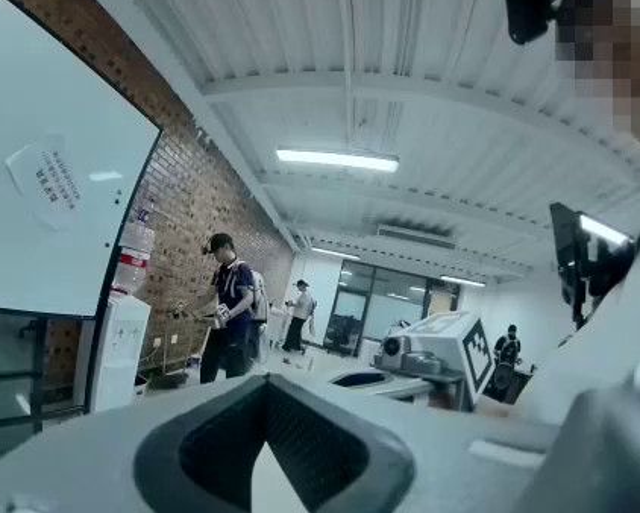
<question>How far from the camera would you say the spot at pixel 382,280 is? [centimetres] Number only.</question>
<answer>431.7</answer>
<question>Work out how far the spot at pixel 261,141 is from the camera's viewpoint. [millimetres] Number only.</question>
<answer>2385</answer>
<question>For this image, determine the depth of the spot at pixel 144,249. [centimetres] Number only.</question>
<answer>107.0</answer>
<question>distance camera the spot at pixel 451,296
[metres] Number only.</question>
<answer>4.469</answer>
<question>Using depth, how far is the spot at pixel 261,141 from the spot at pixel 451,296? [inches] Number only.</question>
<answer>173.4</answer>
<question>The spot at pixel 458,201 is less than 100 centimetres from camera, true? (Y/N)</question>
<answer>N</answer>
